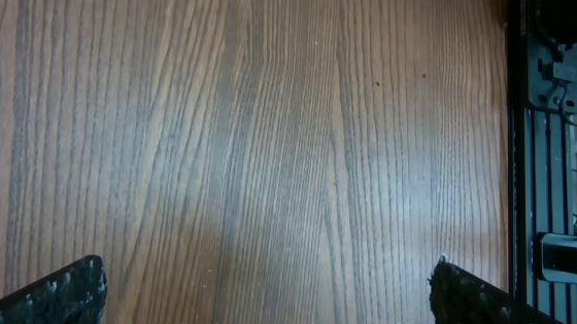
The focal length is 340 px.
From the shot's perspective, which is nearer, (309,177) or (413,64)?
(309,177)

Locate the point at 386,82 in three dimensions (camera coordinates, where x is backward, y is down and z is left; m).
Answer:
(-0.340, -0.080, -0.099)

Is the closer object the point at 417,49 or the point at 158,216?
the point at 158,216

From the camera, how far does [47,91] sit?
10.20 inches

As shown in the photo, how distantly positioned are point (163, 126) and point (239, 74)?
0.082m

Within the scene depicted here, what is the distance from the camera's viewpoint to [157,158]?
275mm

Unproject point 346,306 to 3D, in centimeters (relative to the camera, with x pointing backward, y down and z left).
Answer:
(-30.3, 12.9, -5.2)

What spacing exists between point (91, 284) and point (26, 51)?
265mm

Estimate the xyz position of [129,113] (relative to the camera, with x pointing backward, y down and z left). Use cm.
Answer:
(-27.3, -4.0, 13.3)

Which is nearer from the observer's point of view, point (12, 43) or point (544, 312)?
point (12, 43)

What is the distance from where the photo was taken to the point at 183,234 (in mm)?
274

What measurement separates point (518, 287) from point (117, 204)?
38.4cm

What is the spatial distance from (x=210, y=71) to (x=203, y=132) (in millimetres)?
56

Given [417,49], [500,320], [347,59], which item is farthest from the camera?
[417,49]

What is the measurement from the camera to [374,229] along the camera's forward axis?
31.8 centimetres

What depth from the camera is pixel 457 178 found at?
34.9 centimetres

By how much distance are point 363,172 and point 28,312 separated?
0.287 meters

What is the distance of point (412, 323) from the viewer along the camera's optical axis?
0.318 meters

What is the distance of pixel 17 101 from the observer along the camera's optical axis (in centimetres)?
25.2

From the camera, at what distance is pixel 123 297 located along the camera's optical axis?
257 mm

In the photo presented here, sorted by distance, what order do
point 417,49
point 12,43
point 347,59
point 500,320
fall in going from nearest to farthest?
point 500,320 → point 12,43 → point 347,59 → point 417,49

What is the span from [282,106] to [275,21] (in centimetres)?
8.4

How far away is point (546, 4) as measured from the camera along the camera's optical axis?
13.66 inches
